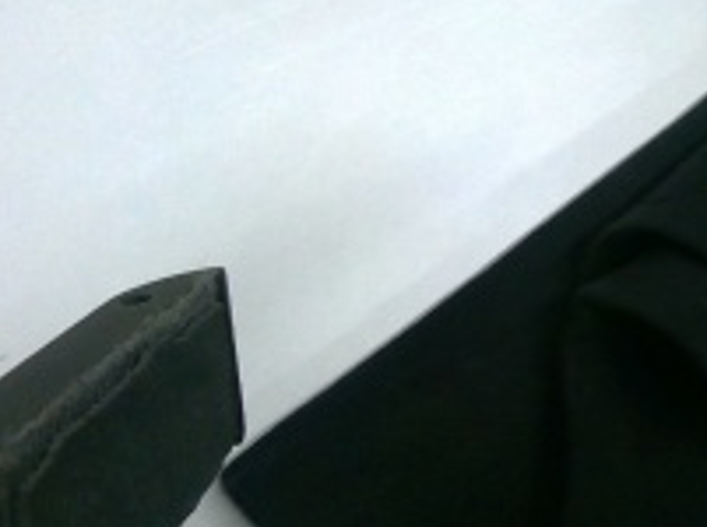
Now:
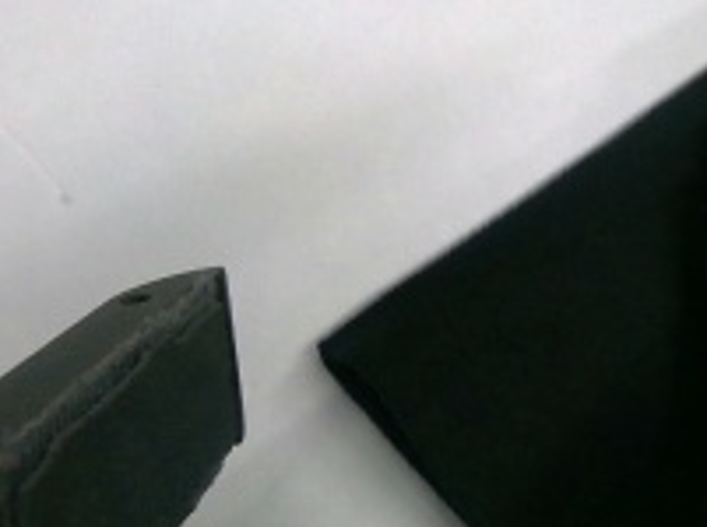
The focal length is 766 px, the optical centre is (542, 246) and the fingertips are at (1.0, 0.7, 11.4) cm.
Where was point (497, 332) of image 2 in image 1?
[373, 454]
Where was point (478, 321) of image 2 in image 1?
[356, 445]
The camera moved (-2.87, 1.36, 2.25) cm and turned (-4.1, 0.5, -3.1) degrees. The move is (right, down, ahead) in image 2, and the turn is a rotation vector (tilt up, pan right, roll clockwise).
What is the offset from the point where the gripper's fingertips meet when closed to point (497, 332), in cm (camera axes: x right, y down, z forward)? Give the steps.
In image 1: (373, 454)
Lens distortion: small
Corrected for the turn = (373, 454) rotated by (4.1, -0.5, 3.1) degrees = (359, 387)
Shift in x = 359 - 497 = -138 px
Pixels from centre = 359 - 542 = -183 px
Depth = (focal length · move right - pixels from centre · move ahead) / shift = (766 · (-2.87) - (-183) · 2.25) / (-138) = (-2198.42 - (-411.75)) / (-138) = -1786.67 / (-138) = 12.9 cm
Right of the camera = (x - centre x) · depth / focal length = (497 - 542) · 12.9 / 766 = -0.8 cm
Down from the camera = (y - centre y) · depth / focal length = (332 - 246) · 12.9 / 766 = 1.4 cm
Offset = (right, down, depth) - fingertips = (-0.8, 1.4, 12.9) - (1.0, 0.7, 11.4) = (-1.8, 0.7, 1.5) cm
Would the fingertips close on that exact spot? maybe
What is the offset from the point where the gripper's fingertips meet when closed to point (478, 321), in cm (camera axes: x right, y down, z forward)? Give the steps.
In image 1: (356, 445)
Lens distortion: small
Corrected for the turn = (356, 445) rotated by (4.1, -0.5, 3.1) degrees = (343, 378)
Shift in x = 343 - 478 = -135 px
Pixels from centre = 343 - 542 = -199 px
Depth = (focal length · move right - pixels from centre · move ahead) / shift = (766 · (-2.87) - (-199) · 2.25) / (-135) = (-2198.42 - (-447.75)) / (-135) = -1750.67 / (-135) = 13.0 cm
Right of the camera = (x - centre x) · depth / focal length = (478 - 542) · 13.0 / 766 = -1.1 cm
Down from the camera = (y - centre y) · depth / focal length = (321 - 246) · 13.0 / 766 = 1.3 cm
Offset = (right, down, depth) - fingertips = (-1.1, 1.3, 13.0) - (1.0, 0.7, 11.4) = (-2.1, 0.6, 1.6) cm
Would the fingertips close on that exact spot? maybe
